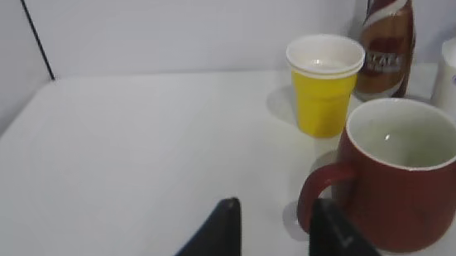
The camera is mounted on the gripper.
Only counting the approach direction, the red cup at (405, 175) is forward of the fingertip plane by 125 mm.
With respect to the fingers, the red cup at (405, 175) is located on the right.
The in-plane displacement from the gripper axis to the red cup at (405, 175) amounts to 84 mm to the right and 48 mm down.
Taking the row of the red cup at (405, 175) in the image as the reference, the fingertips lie below it.
